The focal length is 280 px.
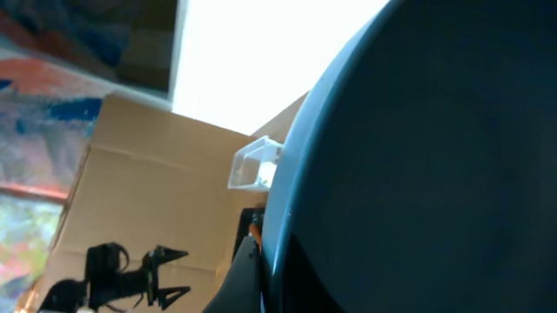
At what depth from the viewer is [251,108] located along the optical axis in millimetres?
1014

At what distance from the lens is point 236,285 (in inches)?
2.47

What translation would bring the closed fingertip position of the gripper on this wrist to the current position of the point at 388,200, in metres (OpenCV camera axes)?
(0.048, -0.016, 0.025)

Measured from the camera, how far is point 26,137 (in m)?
0.997

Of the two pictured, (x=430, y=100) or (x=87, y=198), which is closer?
(x=430, y=100)

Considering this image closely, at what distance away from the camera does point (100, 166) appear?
1.069 m

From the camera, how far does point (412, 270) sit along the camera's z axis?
0.129m

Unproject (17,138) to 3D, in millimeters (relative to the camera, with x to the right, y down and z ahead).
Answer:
(-912, -59, 988)

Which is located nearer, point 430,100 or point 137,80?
point 430,100

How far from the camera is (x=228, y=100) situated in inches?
38.73

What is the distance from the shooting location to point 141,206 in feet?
3.606

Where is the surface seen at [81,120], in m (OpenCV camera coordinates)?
(-0.742, -0.133, 1.067)

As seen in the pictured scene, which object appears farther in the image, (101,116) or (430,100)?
(101,116)

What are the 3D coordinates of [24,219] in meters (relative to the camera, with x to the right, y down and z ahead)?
(-0.864, 0.221, 0.962)

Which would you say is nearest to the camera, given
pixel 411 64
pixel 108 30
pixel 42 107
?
pixel 411 64

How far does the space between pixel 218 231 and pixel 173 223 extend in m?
0.187

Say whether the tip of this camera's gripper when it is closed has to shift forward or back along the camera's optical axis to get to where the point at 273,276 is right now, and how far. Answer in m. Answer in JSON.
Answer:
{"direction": "back", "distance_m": 0.028}

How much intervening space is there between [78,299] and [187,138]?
73.7cm

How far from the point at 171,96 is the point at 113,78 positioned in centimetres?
25.8

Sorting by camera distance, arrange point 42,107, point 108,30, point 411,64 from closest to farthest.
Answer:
point 411,64, point 108,30, point 42,107

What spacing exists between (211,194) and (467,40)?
1174 mm

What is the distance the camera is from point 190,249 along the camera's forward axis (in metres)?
1.138

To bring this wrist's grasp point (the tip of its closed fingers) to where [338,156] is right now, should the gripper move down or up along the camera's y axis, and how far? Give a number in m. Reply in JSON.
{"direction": "up", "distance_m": 0.034}

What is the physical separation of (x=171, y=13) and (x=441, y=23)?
0.730 metres

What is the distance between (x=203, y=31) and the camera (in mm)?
647

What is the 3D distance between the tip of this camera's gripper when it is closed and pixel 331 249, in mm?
28

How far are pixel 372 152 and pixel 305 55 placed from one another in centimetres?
58.5
